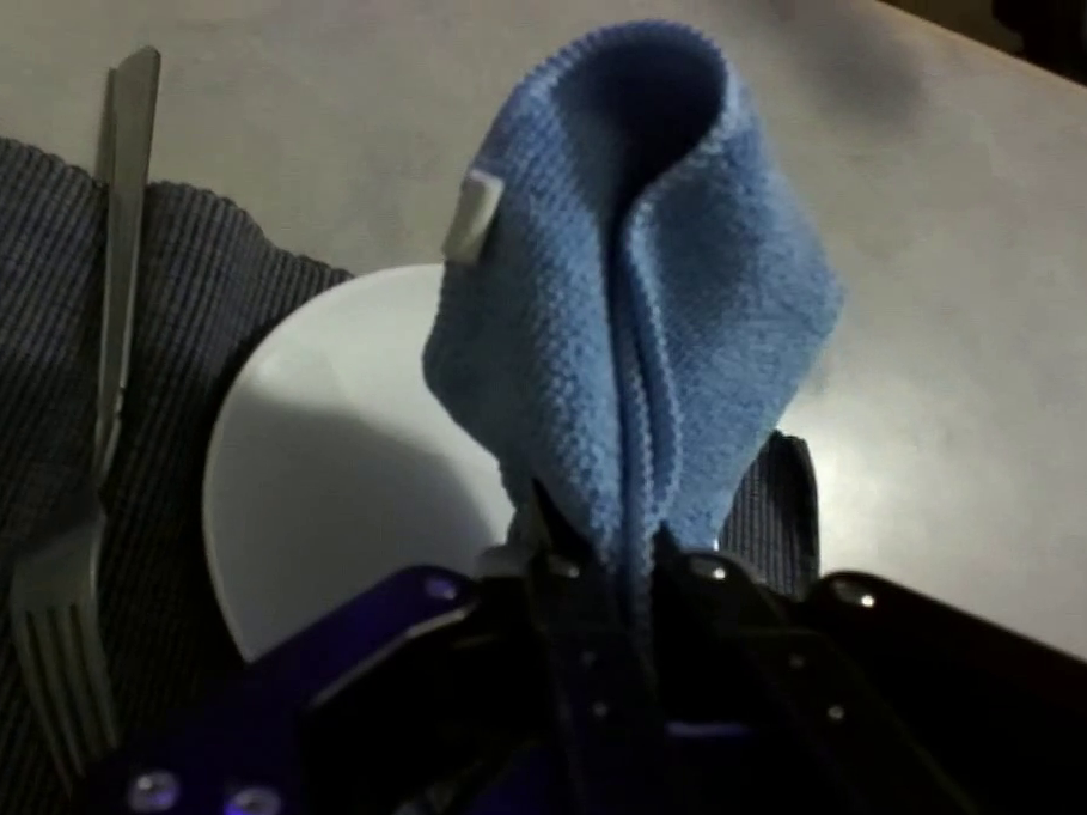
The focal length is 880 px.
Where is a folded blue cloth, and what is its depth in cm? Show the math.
Pixel: (566, 324)
Endpoints: (512, 499), (741, 85)
Apparent size = √((741 − 512)² + (499 − 85)²) = 473 px
Actual size ≈ 7.7 cm
Depth = focal length × actual size / apparent size = 880 × 7.7 / 473 = 14.3 cm
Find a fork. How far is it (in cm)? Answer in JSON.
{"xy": [120, 275], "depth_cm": 21.8}
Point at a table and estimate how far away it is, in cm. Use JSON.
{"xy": [983, 336], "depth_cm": 32.8}
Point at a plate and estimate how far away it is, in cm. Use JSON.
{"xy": [316, 479], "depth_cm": 21.5}
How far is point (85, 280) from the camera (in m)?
0.220
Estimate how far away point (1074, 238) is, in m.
0.366
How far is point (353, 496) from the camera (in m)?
0.218
